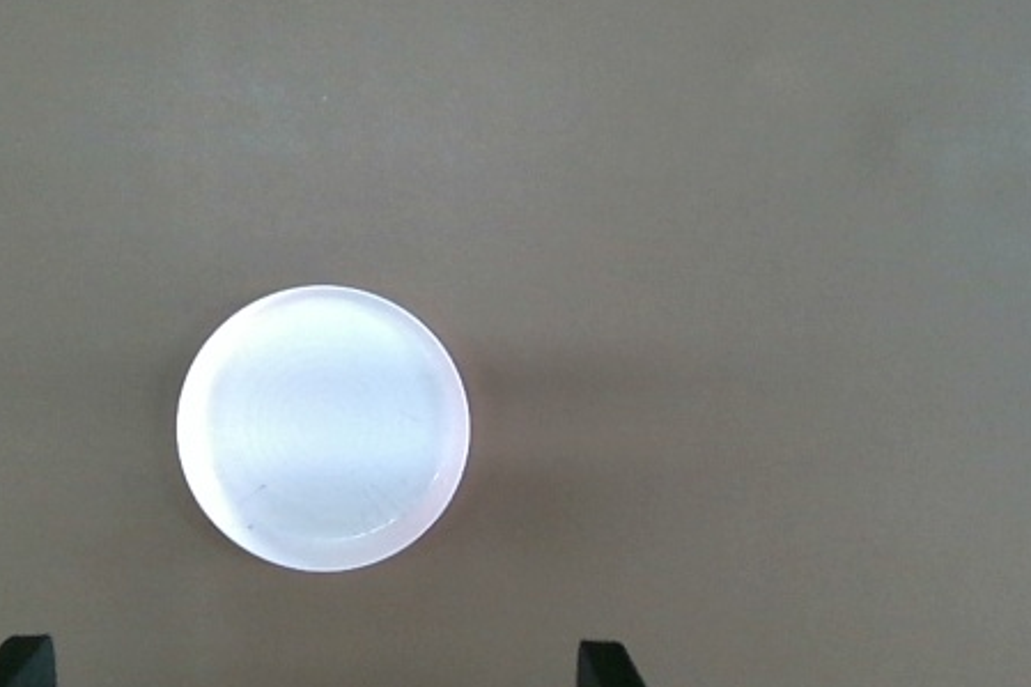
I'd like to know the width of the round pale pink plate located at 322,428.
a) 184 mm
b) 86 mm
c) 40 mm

a) 184 mm

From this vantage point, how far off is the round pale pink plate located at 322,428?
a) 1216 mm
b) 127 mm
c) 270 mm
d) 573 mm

d) 573 mm

